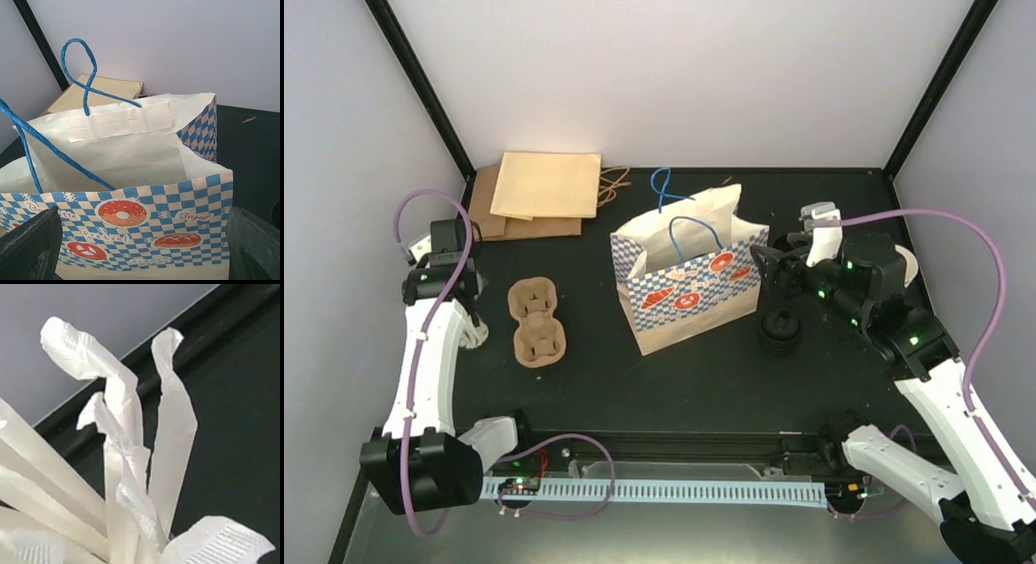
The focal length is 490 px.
### How far are the point at (270, 554) and the point at (77, 456) from each other, in centimetres? No need to be exact.
15cm

### how far apart the point at (255, 527) and the point at (218, 309)
(Unit: centimetres) No need to be exact.
18cm

### does the point at (243, 468) sit further than 40cm away from the lens
Reply YES or NO.
NO

### What depth does the camera see the point at (218, 309) at, in centimetres? No need to be exact.
40cm

### Estimate how far the point at (243, 468) lies from the point at (77, 492) in the physical scene. (Unit: centimetres) No need to be exact.
21cm

### How far back from the lens is the point at (270, 554), in centimetres? No need to be exact.
30cm

### Which one is closer to the lens, the point at (227, 547) or the point at (77, 456), in this image?
the point at (227, 547)

